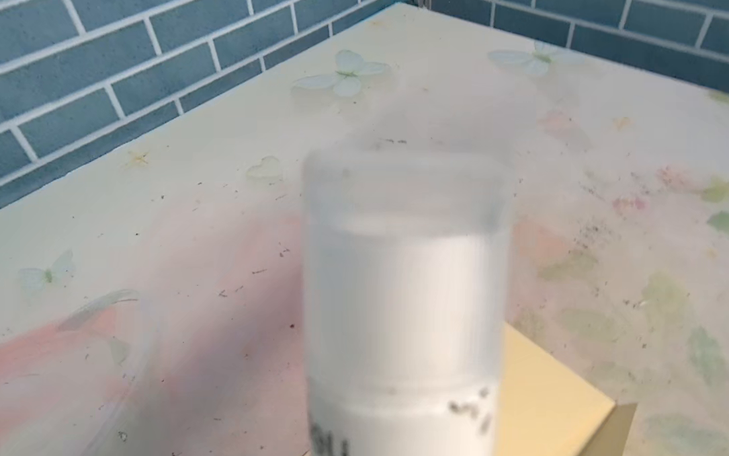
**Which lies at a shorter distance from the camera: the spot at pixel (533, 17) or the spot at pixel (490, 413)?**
spot at pixel (490, 413)

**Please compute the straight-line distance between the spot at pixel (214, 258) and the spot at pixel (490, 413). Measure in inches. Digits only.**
13.6

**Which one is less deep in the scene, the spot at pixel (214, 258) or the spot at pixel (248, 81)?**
spot at pixel (214, 258)

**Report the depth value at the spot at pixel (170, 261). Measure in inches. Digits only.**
14.7

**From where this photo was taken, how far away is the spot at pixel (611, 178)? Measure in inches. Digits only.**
15.8

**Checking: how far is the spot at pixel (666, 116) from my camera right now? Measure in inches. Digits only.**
18.3

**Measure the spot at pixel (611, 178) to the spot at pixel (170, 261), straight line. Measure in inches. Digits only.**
15.2

